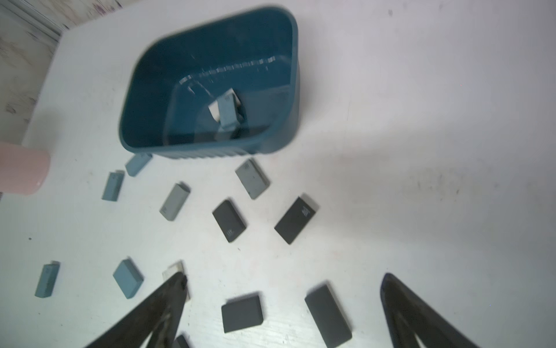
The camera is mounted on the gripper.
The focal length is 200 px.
**Is the black eraser at 242,312 less than 0.07 m from where the fingers end? True or false?**
false

**Give the horizontal offset in the image from the fingertips to the small blue eraser at 128,277.**
It's 0.212 m left.

**Find the depth of the small blue eraser at 128,277.**
The small blue eraser at 128,277 sits about 0.270 m away.

